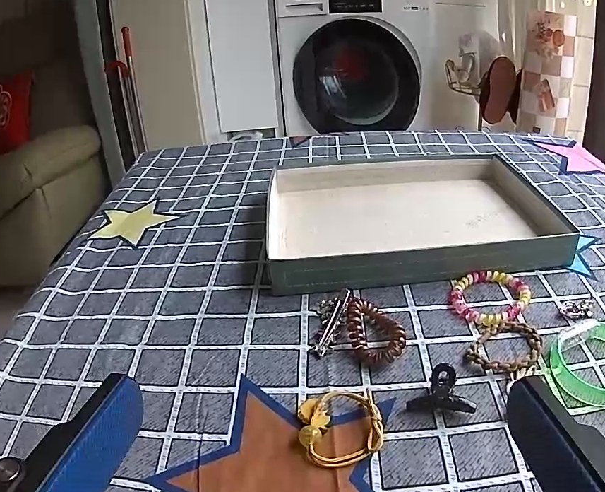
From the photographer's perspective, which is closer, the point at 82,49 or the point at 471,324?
the point at 471,324

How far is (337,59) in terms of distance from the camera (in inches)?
58.13

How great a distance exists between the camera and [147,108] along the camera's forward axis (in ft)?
4.293

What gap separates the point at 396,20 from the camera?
144.8cm

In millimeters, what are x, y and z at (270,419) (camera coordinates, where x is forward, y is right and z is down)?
(260, -21, 109)

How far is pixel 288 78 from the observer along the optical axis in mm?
1591

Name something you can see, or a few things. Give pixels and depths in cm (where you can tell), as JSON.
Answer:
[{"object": "table", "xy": [191, 334], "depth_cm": 33.3}, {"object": "tray", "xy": [417, 256], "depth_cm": 35.1}, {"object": "yellow cord bracelet", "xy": [343, 430]}]

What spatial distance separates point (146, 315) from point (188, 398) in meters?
0.106

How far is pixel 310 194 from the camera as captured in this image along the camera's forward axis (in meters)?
0.530

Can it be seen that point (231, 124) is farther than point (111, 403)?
Yes

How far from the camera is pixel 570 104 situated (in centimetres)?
114.2

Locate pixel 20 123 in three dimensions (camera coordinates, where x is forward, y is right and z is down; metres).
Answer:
(1.412, -1.120, -0.484)

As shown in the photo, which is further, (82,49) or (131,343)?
(82,49)

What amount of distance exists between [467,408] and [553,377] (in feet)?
0.250

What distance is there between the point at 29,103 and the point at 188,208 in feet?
4.671

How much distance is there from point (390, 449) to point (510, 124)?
149.9cm

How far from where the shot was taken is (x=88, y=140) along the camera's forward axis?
4.384ft

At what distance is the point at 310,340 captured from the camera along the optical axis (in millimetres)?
318
